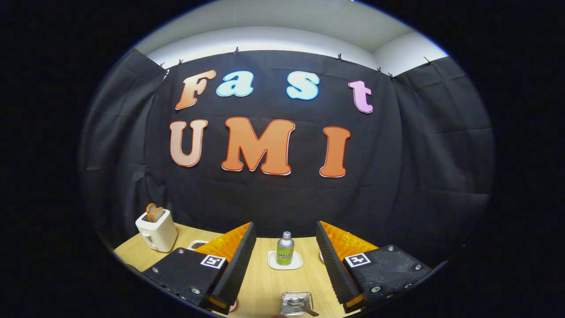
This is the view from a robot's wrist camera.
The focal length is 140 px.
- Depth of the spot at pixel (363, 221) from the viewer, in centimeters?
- Its depth is about 72.8 cm.
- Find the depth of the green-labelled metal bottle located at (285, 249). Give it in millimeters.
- Estimated at 397 mm.
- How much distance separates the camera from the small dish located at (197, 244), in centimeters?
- I'd say 46.5 cm.
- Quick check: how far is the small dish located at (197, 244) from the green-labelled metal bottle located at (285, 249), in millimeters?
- roughly 417 mm
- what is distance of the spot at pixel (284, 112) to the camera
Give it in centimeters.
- About 68.5 cm from the camera.
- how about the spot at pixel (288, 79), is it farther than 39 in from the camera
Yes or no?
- no
